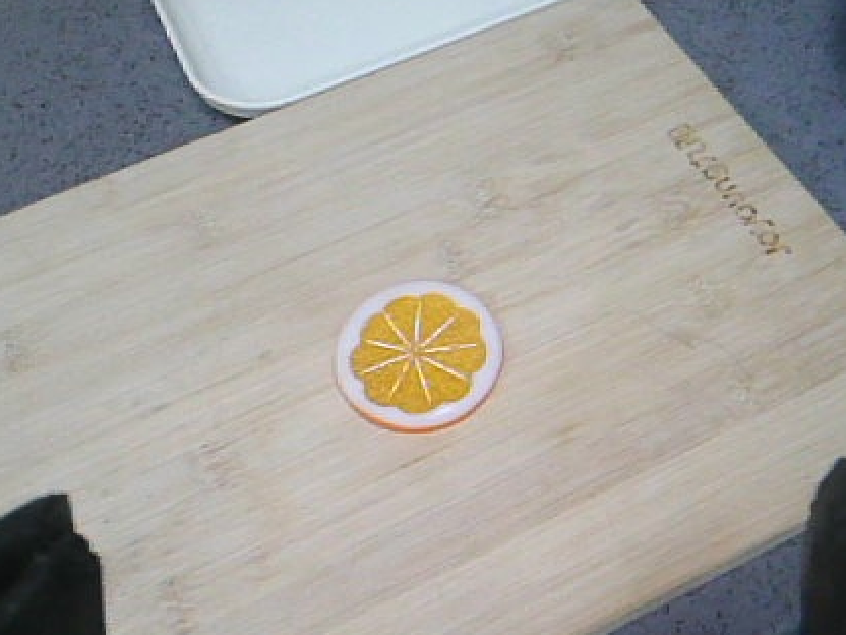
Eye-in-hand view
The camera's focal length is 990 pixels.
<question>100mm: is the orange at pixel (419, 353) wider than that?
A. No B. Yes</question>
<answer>A</answer>
